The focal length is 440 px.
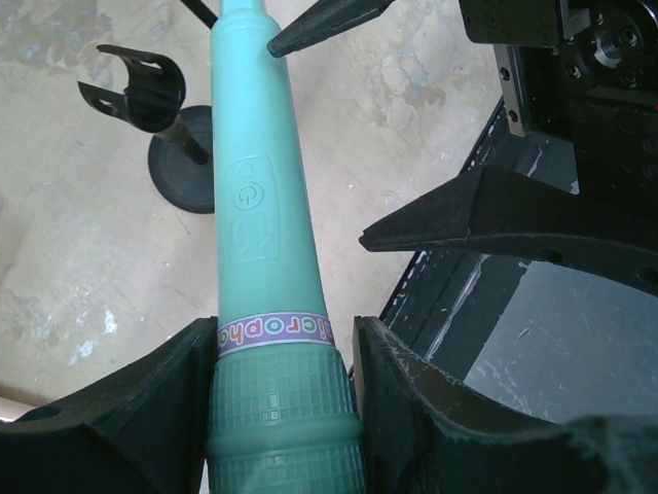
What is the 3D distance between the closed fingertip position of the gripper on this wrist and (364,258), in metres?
0.340

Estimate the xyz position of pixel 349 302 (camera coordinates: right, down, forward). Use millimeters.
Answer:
(21, 60, 482)

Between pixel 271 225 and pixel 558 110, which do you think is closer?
pixel 271 225

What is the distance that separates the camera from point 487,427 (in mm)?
63

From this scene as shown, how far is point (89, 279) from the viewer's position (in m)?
0.456

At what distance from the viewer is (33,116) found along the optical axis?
17.71 inches

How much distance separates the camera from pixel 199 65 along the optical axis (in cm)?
46.6

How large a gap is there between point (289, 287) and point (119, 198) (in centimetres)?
39.6

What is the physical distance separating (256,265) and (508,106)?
0.460 feet

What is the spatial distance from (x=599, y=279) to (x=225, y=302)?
496mm

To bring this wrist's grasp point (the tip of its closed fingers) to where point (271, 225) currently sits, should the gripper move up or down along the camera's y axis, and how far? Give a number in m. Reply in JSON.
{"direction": "up", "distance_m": 0.033}

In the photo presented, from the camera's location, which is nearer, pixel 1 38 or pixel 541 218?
pixel 541 218

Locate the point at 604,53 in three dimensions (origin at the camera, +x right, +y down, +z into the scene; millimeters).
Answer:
(93, -66, 153)

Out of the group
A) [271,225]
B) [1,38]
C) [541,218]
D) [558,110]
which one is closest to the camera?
[271,225]

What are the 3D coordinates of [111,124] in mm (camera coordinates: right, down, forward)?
(-231, -130, 458)

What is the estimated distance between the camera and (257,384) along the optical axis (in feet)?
0.371

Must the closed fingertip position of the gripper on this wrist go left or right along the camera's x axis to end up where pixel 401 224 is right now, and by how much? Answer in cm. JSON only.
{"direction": "right", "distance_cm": 4.6}

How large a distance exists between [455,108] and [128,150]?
358 millimetres

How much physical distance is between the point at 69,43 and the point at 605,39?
1.631ft

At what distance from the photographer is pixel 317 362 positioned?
0.119m

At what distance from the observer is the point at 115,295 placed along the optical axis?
1.503ft

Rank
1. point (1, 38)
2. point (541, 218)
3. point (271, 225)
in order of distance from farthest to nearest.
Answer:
1. point (1, 38)
2. point (541, 218)
3. point (271, 225)

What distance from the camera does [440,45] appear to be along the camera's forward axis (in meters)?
0.491

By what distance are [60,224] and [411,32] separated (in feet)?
1.414

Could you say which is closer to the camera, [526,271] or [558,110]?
[558,110]

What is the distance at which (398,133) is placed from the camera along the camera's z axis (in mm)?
487

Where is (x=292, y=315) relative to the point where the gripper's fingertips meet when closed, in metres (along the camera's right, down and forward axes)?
(0.003, -0.007, -0.023)
